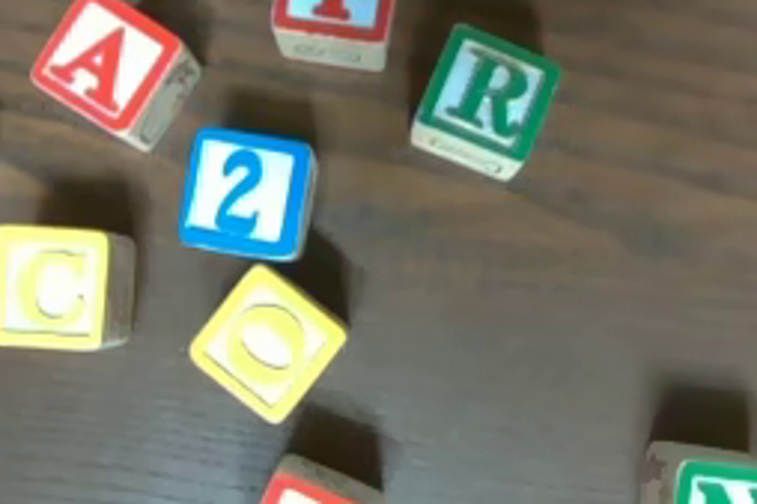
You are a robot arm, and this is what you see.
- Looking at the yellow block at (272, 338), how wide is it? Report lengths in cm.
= 3.0
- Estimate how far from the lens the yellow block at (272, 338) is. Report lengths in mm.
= 242
